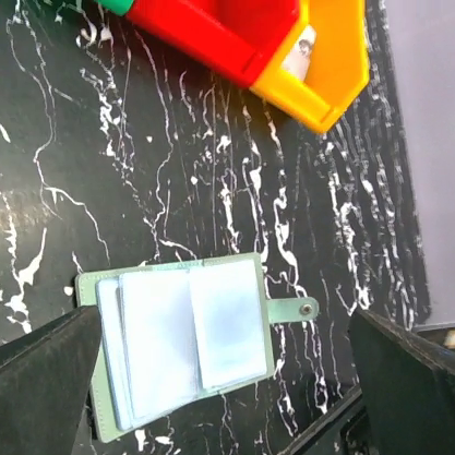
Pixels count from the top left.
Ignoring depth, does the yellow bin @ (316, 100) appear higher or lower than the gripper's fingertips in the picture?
Higher

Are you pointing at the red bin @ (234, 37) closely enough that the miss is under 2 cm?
Yep

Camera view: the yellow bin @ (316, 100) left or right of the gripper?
right

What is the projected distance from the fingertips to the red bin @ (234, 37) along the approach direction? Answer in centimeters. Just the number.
25.1

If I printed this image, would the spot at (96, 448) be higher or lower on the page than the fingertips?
Lower

